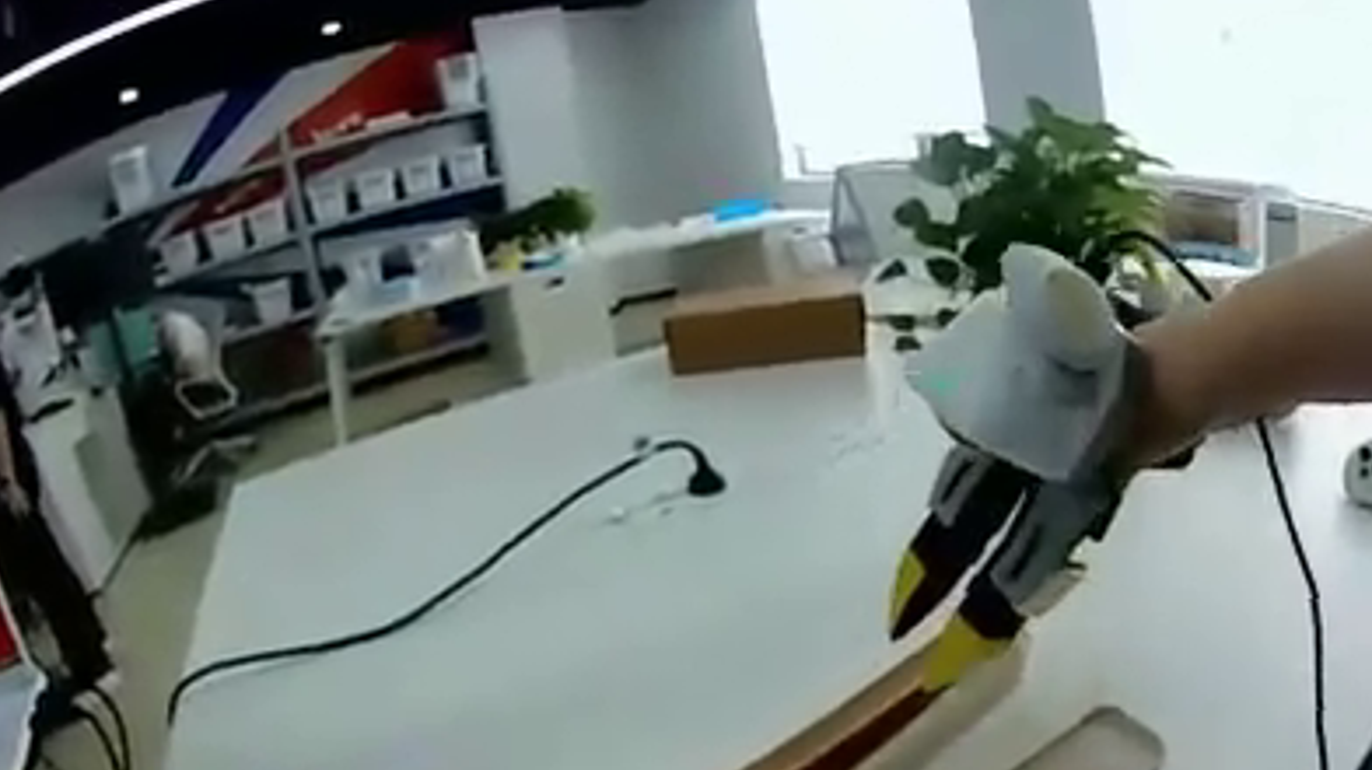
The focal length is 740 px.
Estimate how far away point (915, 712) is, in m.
0.402
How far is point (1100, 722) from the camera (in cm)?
36.5
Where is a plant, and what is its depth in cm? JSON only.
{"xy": [1058, 187], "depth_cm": 93.4}
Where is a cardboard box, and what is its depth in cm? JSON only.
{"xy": [810, 320], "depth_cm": 107.1}
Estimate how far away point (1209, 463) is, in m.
0.610
